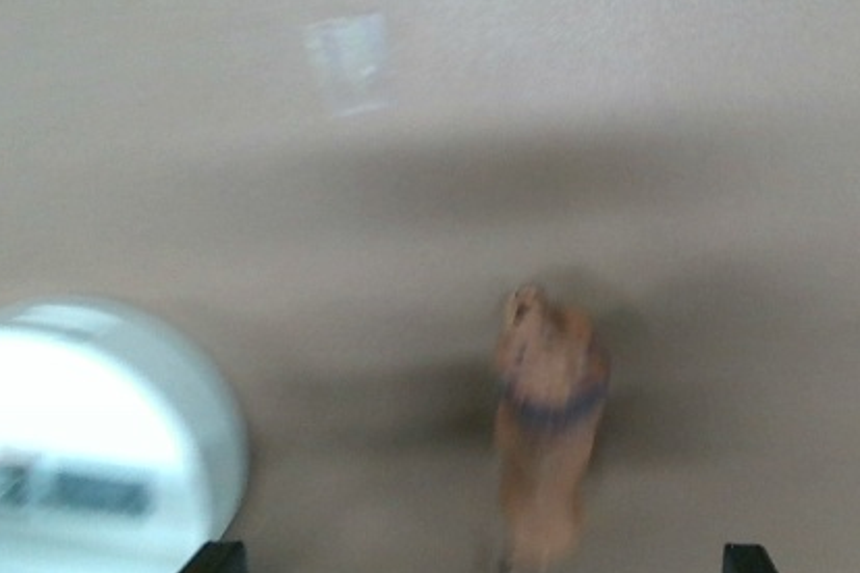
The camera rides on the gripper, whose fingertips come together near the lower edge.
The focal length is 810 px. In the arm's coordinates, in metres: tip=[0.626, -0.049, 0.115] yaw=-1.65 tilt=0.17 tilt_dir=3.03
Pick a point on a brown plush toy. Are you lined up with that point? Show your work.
Brown plush toy: pixel (553, 364)
Where the gripper would land: (502, 421)
Offset right in the picture ≈ 0.014 m
Offset up in the picture ≈ 0.020 m
Picture right, in the arm's axes = (cos(yaw), sin(yaw)) = (cos(-1.65), sin(-1.65)) = (-0.079, -0.997)
Picture up, in the arm's axes = (-sin(yaw), cos(yaw)) = (0.997, -0.079)
Move = offset right · picture right + offset up · picture up = 0.014 · (-0.079, -0.997) + 0.020 · (0.997, -0.079) = (0.019, -0.016) m
New position = tip + move = (0.626, -0.049) + (0.019, -0.016) = (0.645, -0.065) m
Length of the move = √(0.019² + (-0.016)²) = 0.025 m
Lined up (within 0.02 m)? 0.025 ≥ 0.02, so no
